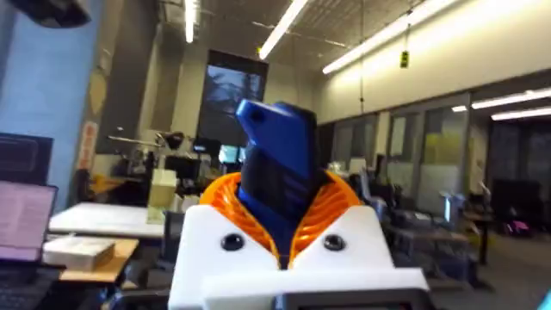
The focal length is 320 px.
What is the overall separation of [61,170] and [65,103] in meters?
0.59

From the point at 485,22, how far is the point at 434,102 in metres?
1.16

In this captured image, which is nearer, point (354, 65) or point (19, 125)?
point (19, 125)

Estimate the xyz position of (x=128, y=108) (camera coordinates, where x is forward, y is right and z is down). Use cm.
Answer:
(422.1, -201.5, -57.4)

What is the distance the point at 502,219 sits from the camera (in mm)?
4845

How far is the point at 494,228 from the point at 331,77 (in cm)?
378.7

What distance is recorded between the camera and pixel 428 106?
14.917 ft

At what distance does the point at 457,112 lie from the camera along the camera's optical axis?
421.9 cm

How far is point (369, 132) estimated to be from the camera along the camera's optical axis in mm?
5488

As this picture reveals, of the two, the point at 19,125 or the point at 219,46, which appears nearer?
the point at 19,125

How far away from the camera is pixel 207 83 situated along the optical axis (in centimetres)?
595.3

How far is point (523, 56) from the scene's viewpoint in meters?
3.16

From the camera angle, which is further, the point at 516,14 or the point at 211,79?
the point at 211,79

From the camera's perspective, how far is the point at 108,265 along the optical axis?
1321 mm

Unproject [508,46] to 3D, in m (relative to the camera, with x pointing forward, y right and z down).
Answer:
(3.289, 2.394, -1.088)

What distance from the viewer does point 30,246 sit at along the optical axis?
950 mm

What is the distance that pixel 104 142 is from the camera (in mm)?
3552

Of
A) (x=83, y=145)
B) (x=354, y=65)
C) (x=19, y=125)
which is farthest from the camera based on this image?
(x=354, y=65)

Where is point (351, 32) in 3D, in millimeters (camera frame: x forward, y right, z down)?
(4991, 1147, -1880)

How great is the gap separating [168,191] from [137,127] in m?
2.78

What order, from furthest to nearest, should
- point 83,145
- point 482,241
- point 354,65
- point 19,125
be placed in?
point 354,65
point 482,241
point 83,145
point 19,125

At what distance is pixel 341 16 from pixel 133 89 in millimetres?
3102

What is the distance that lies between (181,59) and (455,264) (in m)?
5.27
